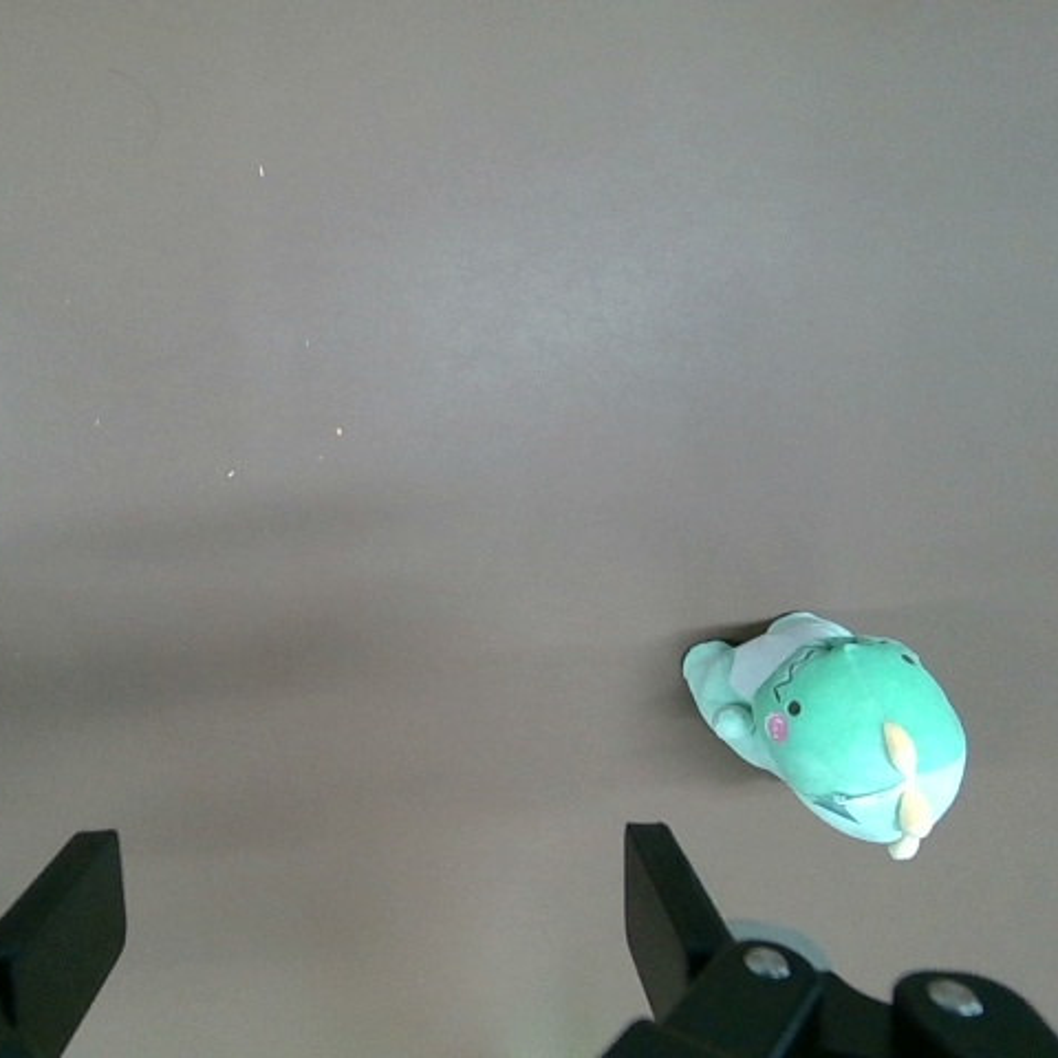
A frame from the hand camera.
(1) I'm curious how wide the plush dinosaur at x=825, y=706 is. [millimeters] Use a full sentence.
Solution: For the plush dinosaur at x=825, y=706, the width is 95 mm.
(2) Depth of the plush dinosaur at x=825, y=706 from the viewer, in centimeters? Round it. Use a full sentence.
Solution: The estimated depth of the plush dinosaur at x=825, y=706 from the camera is 45 cm.
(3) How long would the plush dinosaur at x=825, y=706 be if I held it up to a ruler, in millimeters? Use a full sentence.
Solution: Along its longest axis, the plush dinosaur at x=825, y=706 measures 149 mm.
